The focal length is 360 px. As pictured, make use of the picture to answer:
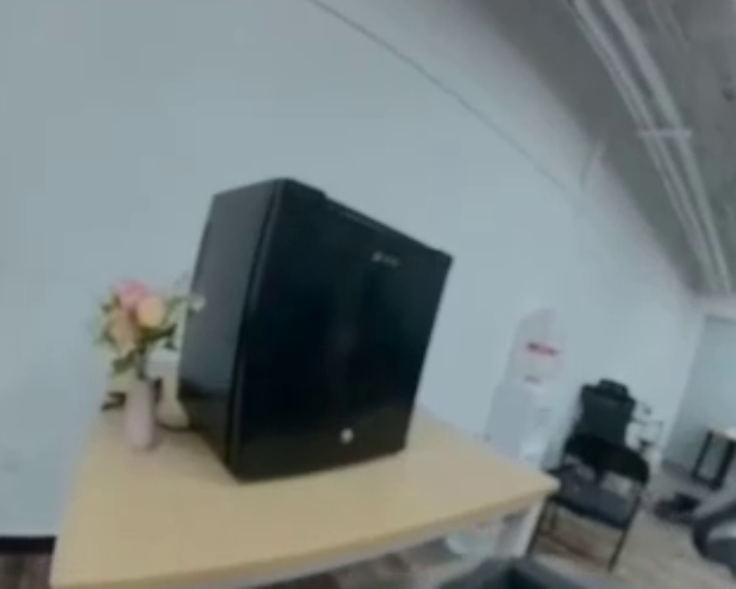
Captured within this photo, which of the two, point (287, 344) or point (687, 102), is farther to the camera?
point (687, 102)

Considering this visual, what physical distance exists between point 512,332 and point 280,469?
1745 mm

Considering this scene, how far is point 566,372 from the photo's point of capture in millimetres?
2365

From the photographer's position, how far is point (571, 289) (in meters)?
2.28

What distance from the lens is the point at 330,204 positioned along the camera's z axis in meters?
0.60

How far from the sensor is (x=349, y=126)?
145.9 cm

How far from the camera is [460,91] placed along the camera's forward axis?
5.504 ft

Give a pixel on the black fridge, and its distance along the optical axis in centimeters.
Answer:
(306, 329), 60.5 centimeters

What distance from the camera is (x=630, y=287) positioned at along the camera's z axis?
2.74 metres

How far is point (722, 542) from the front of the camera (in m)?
0.09

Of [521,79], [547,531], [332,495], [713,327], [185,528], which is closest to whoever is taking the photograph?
[185,528]

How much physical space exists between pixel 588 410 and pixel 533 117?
88.18 inches

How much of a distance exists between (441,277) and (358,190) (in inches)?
32.92

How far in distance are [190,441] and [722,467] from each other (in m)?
5.34

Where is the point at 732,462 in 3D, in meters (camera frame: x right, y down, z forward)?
(4.457, 1.944, 2.557)

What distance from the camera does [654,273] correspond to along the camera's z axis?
2992 mm

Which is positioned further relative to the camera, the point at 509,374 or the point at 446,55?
the point at 509,374

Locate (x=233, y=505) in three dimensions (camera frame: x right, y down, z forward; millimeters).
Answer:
(-227, 304, 508)
